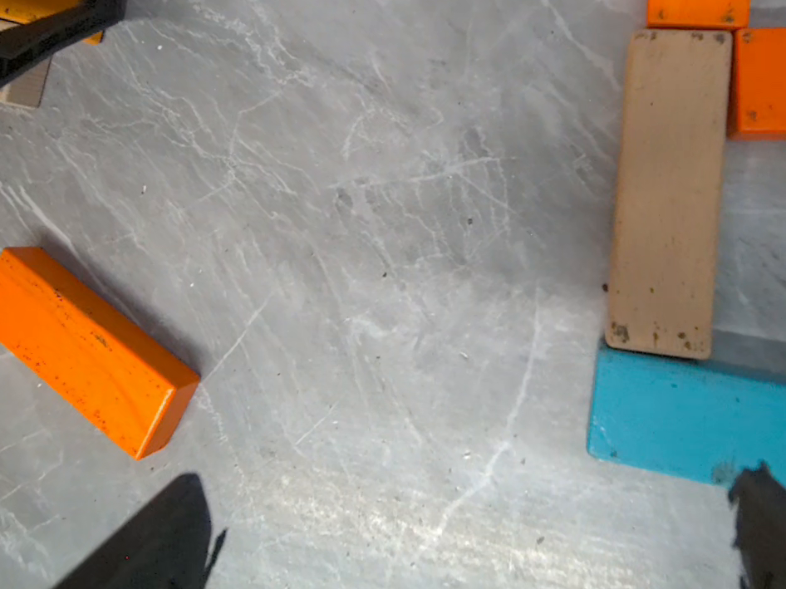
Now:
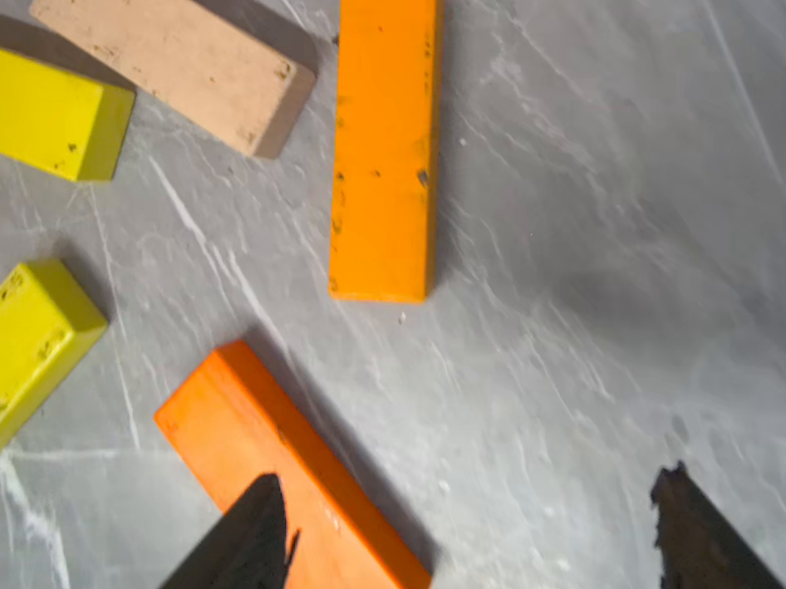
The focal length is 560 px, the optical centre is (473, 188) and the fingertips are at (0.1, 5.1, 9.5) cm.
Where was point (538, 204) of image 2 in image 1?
[217, 72]
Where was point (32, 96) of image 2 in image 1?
out of view
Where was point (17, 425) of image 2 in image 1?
out of view
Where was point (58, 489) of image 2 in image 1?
out of view
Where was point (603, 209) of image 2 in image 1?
[260, 58]
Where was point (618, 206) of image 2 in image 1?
[270, 52]
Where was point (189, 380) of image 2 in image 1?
out of view
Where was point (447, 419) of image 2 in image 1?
[187, 252]
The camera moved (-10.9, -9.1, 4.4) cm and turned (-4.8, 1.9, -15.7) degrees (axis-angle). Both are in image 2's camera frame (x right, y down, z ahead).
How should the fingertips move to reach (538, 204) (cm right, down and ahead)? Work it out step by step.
Same point in image 1: (217, 72)
Lens distortion: small
With the camera's turn undone = (217, 72) rotated by (4.8, -1.9, 15.7) degrees = (237, -51)
Shift in x = 237 - 538 = -301 px
Pixels from centre = 237 - 473 = -236 px
Depth = (focal length · move right - pixels from centre · move ahead) / shift = (560 · (-10.9) - (-236) · 4.4) / (-301) = (-6104 - (-1038.4)) / (-301) = -5065.6 / (-301) = 16.8 cm
Right of the camera = (x - centre x) · depth / focal length = (538 - 473) · 16.8 / 560 = 1.9 cm
Down from the camera = (y - centre y) · depth / focal length = (204 - 188) · 16.8 / 560 = 0.5 cm
Offset = (right, down, depth) - fingertips = (1.9, 0.5, 16.8) - (0.1, 5.1, 9.5) = (1.8, -4.6, 7.3) cm
Between the fingers? no
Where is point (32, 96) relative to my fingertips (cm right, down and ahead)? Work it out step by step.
Same point in image 1: out of view, so can't triangulate
Depth ≈ 17.9 cm
Right of the camera ≈ -14.1 cm
Down from the camera ≈ -2.7 cm
Offset = (right, down, depth) - fingertips = (-14.1, -2.7, 17.9) - (0.1, 5.1, 9.5) = (-14.2, -7.8, 8.4) cm
Between the fingers? no
